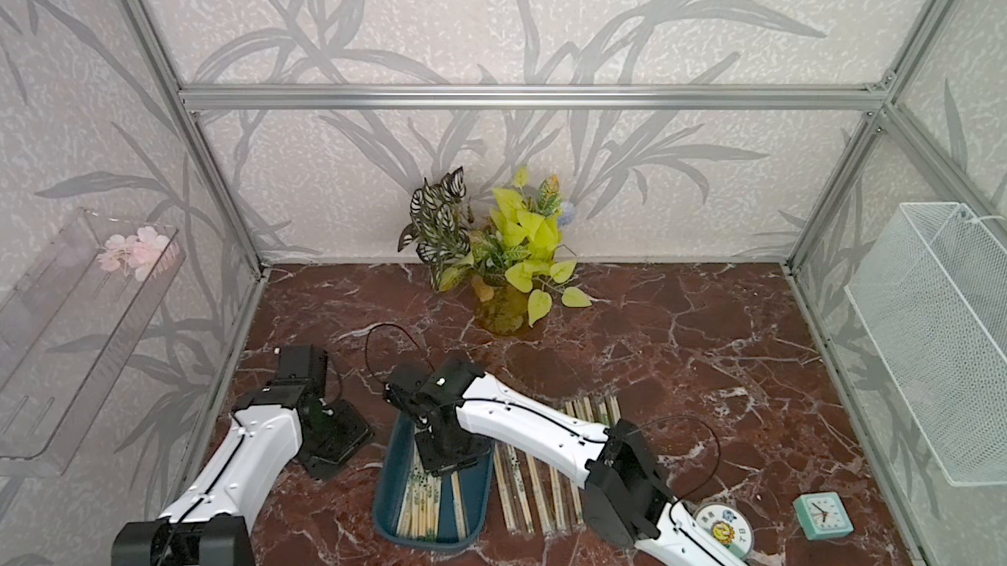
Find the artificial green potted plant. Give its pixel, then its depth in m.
(508, 259), 0.929 m
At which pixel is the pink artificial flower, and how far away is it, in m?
(148, 255), 0.770 m
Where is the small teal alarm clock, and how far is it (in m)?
(822, 515), 0.861 m
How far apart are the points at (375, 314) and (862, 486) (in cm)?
91.0
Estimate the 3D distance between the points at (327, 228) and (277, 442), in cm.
71.8
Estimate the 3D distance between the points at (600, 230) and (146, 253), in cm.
82.9
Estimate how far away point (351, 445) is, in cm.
78.5
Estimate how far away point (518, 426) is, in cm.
65.4
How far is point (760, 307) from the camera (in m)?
1.154
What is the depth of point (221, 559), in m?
0.426
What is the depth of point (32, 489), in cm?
69.5
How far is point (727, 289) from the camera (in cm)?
118.8
